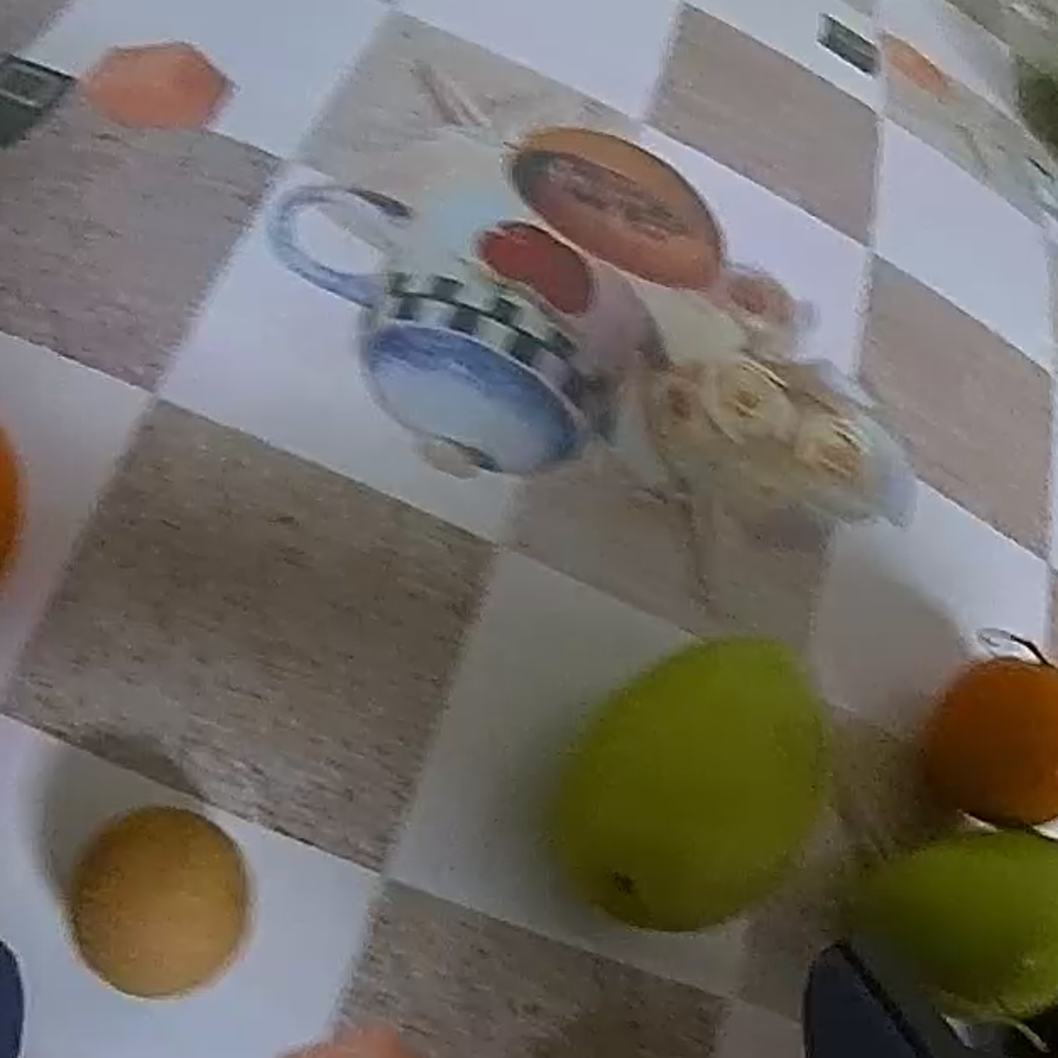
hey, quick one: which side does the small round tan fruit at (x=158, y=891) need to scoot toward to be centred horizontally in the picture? right
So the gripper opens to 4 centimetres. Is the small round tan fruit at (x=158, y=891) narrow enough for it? yes
